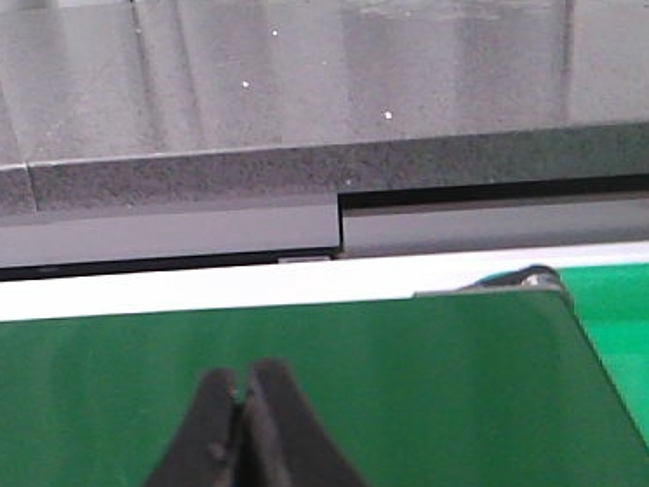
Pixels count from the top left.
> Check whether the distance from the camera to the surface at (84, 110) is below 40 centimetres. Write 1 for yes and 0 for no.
0
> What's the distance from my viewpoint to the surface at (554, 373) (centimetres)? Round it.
40 centimetres, roughly.
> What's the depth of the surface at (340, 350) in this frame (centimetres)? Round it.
About 42 centimetres.
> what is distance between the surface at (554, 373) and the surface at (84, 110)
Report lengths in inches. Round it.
The distance is about 19 inches.
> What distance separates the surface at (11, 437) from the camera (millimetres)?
375 millimetres.
